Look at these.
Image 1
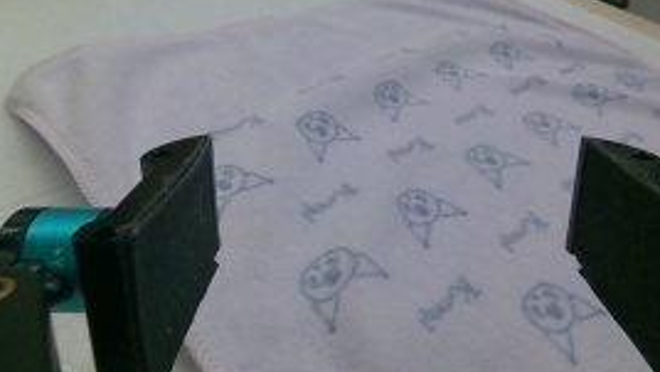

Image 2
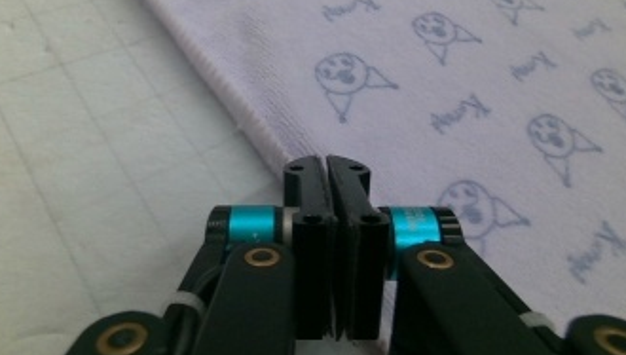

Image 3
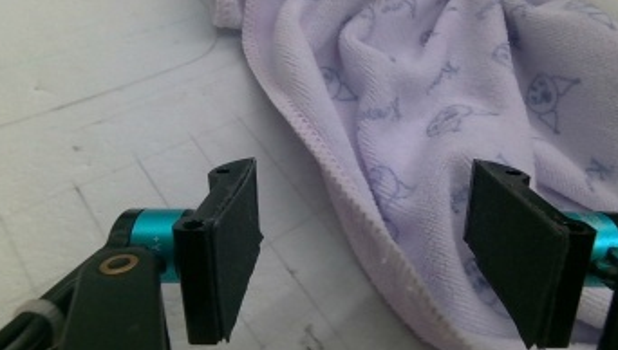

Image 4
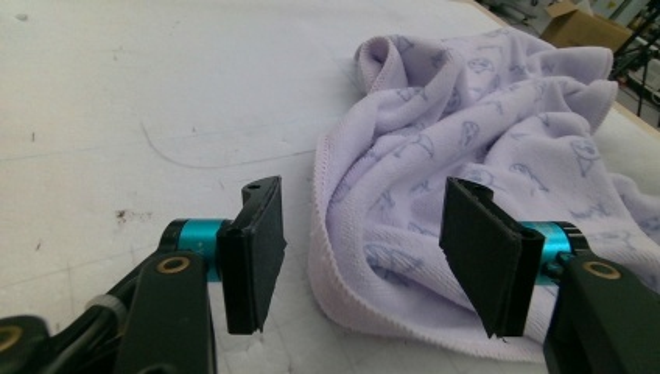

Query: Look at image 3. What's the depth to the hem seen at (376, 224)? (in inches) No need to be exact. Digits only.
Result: 4
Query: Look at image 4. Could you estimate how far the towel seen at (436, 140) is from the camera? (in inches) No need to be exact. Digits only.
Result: 7
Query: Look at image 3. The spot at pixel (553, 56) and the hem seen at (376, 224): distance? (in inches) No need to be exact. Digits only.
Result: 5
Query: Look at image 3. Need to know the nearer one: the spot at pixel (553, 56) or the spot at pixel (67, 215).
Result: spot at pixel (67, 215)
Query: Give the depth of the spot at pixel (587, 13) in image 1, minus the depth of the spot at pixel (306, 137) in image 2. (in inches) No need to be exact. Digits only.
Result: 12
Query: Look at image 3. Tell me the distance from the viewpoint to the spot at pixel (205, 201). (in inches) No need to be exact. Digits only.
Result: 3
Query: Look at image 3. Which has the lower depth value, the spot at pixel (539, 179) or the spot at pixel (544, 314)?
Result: spot at pixel (544, 314)
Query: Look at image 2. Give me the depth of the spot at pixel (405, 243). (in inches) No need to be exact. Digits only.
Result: 3
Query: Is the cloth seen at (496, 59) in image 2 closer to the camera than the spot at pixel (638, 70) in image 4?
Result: yep
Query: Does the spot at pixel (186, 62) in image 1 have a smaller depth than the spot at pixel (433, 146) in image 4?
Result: nope
